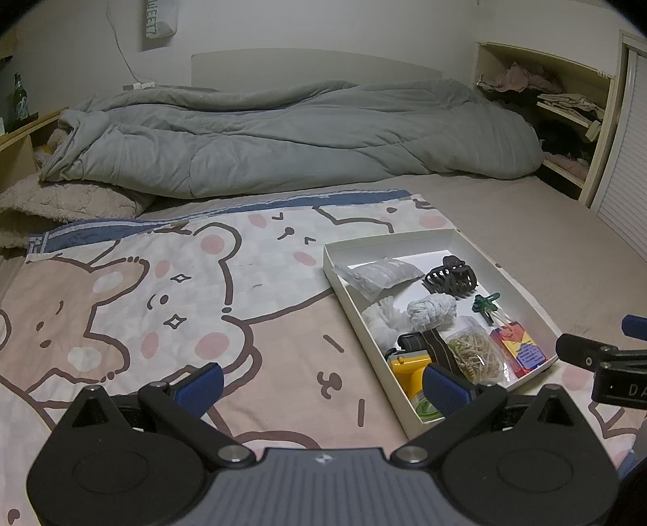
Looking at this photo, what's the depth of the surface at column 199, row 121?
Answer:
709 mm.
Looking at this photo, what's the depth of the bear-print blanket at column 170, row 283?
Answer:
456 mm.
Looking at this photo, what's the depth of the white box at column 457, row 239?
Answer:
531 mm.
